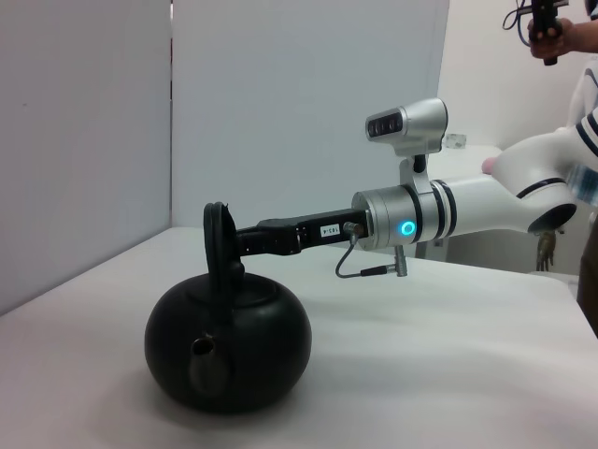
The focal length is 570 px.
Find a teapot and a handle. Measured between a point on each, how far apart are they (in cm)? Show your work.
Teapot: pixel (229, 346), depth ≈ 40.0 cm
Handle: pixel (218, 243), depth ≈ 43.1 cm
Difference in the image plane ≈ 7.2 cm
Depth difference = 43.1 − 40.0 = 3.1 cm
Total distance = √(difference in the image plane² + depth difference²) = √(7.2² + 3.1²) = 7.8 cm
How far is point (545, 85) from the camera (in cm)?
248.6
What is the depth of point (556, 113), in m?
2.506
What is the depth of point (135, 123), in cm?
80.2
